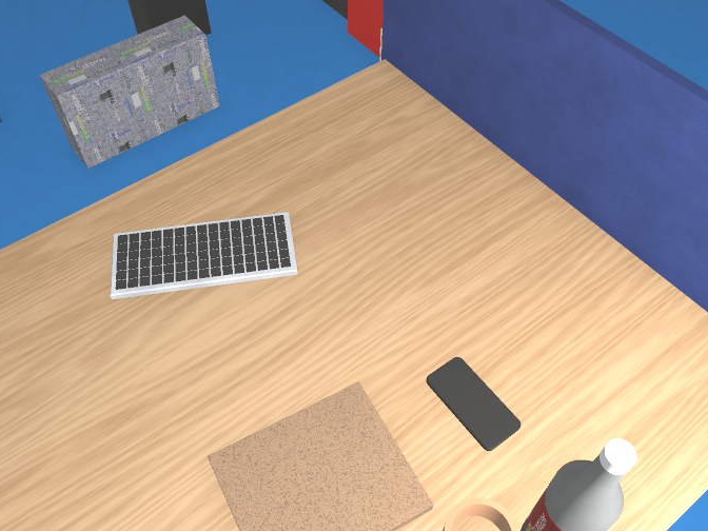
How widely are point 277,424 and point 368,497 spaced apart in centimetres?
16.3

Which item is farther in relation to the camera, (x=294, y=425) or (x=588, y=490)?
(x=294, y=425)

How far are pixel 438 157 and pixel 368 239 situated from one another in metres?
0.241

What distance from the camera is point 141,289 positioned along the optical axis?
3.683 ft

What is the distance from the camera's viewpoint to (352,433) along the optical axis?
970mm

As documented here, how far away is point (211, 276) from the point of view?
3.732 ft

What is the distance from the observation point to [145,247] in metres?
1.170

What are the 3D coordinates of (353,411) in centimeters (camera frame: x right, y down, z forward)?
(-0.1, 20.7, 99.0)

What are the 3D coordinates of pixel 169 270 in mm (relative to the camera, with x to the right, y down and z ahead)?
(-302, 8, 1141)

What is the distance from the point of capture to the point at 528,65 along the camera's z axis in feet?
3.806

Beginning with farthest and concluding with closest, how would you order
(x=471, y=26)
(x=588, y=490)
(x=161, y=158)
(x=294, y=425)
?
(x=161, y=158) → (x=471, y=26) → (x=294, y=425) → (x=588, y=490)

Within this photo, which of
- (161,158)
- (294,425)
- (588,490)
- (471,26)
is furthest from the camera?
(161,158)

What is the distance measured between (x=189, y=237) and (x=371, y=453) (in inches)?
19.15

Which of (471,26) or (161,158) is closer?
(471,26)

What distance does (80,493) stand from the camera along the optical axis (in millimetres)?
941

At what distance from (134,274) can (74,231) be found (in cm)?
16.6

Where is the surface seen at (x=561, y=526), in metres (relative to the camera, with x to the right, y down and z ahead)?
(0.226, 0.285, 0.761)

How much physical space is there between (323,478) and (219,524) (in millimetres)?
148

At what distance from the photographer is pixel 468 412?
1002 millimetres

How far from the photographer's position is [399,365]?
1057mm

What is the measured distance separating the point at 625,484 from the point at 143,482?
0.655 meters

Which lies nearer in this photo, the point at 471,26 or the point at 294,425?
the point at 294,425

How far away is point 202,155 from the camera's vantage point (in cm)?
132.2
